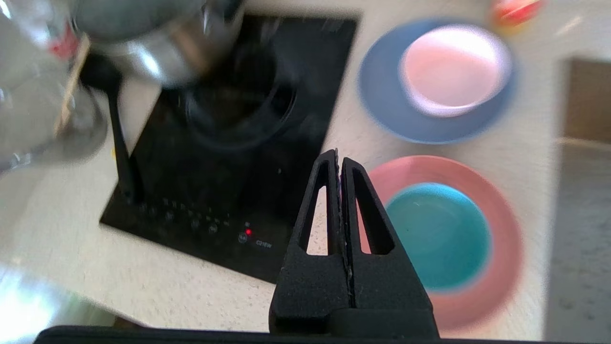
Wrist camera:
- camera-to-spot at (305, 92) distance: 45.3 cm
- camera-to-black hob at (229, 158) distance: 45.3 cm
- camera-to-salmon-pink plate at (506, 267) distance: 32.4 cm
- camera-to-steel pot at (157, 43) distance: 38.1 cm
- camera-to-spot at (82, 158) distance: 52.0 cm
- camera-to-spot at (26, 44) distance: 63.9 cm
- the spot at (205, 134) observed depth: 47.5 cm
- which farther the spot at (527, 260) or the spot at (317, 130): the spot at (317, 130)
